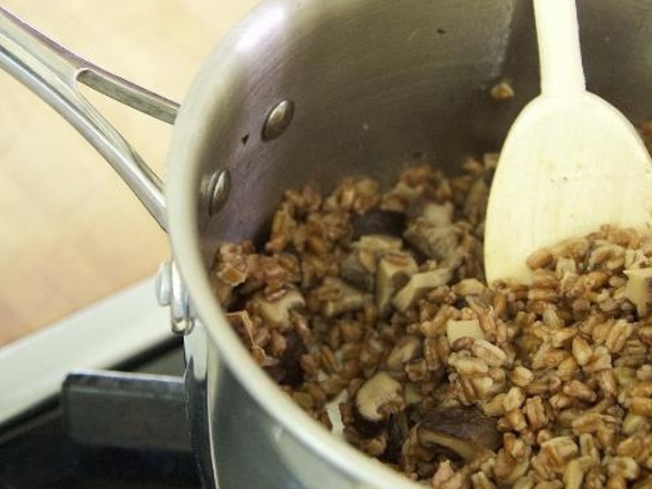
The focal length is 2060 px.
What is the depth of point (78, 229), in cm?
63.5
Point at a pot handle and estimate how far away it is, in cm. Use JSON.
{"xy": [41, 69], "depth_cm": 49.4}
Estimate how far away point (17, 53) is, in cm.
49.7
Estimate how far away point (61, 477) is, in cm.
54.6
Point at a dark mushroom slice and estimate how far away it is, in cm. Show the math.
Location: (458, 431)
Opposite edges: (416, 425), (501, 438)
Size in pixels = sqrt((501 - 416)^2 + (438 - 425)^2) = 86 px
True size: about 2.1 cm
Depth = focal length * true size / size in pixels = 2060 * 2.1 / 86 = 50.3 cm
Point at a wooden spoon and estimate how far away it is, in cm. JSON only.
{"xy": [561, 120], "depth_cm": 54.2}
